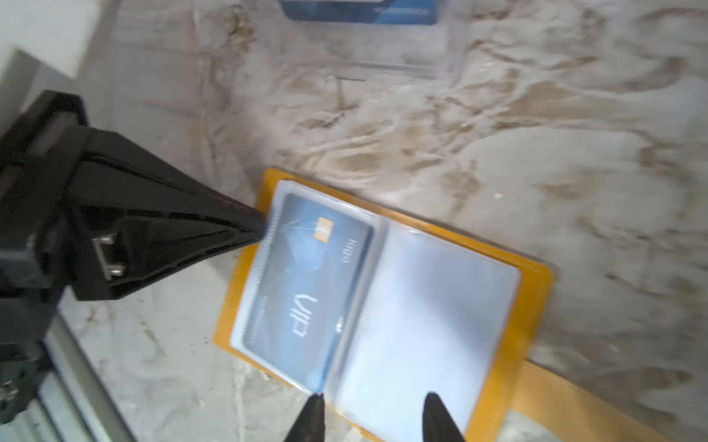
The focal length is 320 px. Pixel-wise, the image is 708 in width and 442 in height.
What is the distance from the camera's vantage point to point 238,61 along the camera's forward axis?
0.20 m

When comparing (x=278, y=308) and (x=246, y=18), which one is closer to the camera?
(x=278, y=308)

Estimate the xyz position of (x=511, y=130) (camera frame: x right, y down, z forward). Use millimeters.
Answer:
(73, -39, 144)

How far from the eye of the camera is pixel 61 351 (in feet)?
0.84

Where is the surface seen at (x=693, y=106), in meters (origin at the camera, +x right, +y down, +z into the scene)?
(0.136, -0.043, 0.120)

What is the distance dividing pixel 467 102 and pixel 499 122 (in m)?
0.02

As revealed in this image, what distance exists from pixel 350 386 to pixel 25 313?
13.3 cm

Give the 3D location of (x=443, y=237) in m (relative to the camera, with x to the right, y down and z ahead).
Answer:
(0.043, 0.007, 0.148)

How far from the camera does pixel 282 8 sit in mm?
179

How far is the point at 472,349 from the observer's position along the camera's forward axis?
0.14 m

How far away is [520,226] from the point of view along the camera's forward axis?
0.462 feet

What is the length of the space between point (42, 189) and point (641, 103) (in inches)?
9.23

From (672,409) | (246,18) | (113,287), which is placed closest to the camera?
(672,409)

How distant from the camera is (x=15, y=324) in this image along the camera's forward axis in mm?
127

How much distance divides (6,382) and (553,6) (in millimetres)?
431

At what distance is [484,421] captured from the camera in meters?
0.14

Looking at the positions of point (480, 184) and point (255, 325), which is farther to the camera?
point (255, 325)

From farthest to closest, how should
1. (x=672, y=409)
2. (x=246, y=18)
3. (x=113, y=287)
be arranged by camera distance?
(x=246, y=18), (x=113, y=287), (x=672, y=409)

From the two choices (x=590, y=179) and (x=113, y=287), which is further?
(x=113, y=287)

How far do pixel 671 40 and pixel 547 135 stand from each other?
5.6cm

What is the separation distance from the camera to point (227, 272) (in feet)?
0.66

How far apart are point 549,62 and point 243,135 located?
16.8 centimetres

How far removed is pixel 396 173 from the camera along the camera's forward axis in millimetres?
164
